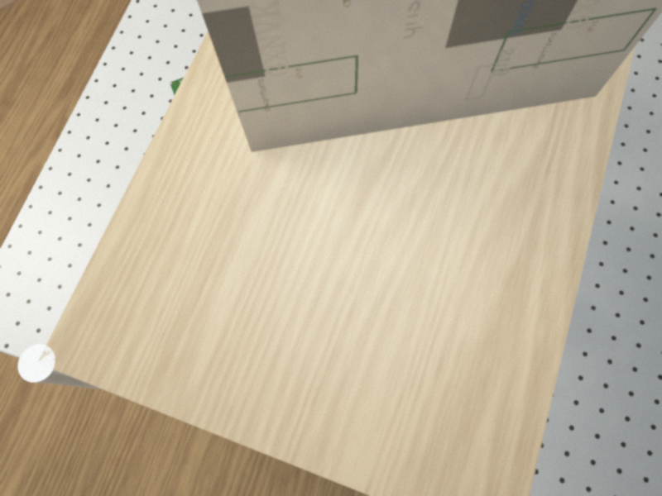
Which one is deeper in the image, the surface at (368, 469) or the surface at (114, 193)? surface at (114, 193)
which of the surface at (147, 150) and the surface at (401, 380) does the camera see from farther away surface at (147, 150)
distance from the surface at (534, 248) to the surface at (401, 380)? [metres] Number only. 0.104
